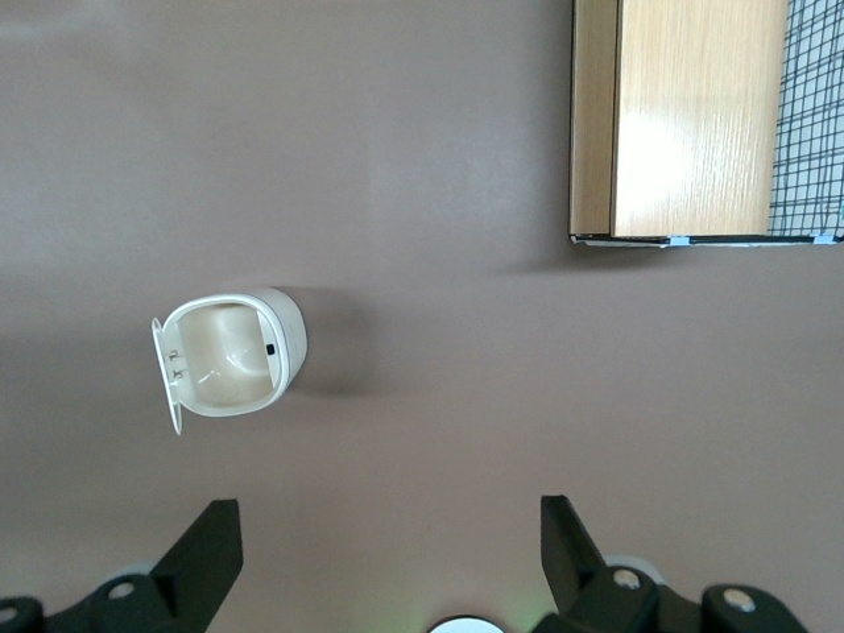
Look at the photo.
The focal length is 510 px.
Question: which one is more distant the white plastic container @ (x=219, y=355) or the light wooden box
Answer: It's the white plastic container.

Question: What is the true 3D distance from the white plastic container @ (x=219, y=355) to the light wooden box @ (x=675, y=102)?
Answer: Estimated: 58.0 centimeters.

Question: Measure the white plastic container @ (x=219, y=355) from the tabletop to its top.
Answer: It stands 15.1 centimeters high.

